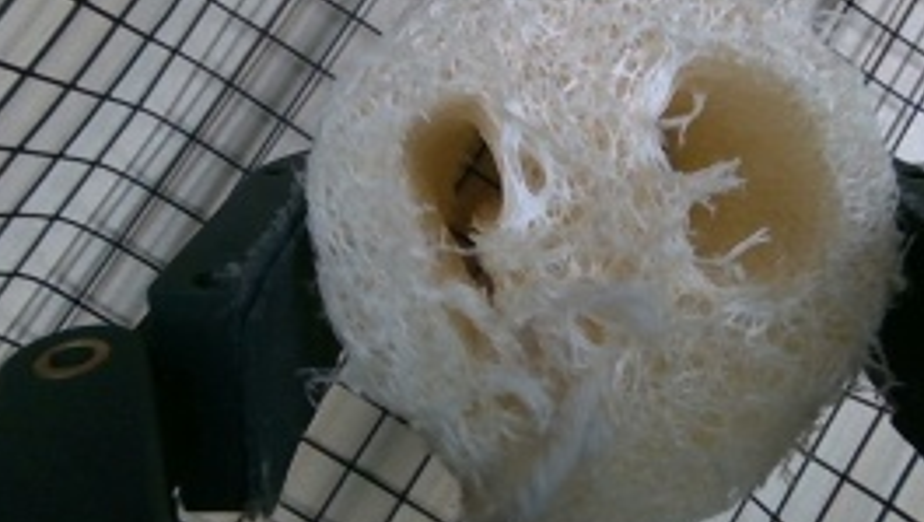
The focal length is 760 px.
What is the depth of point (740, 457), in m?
0.063
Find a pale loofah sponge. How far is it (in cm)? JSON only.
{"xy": [603, 176], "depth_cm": 6.4}
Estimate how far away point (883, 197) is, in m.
0.069
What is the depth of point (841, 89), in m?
0.069
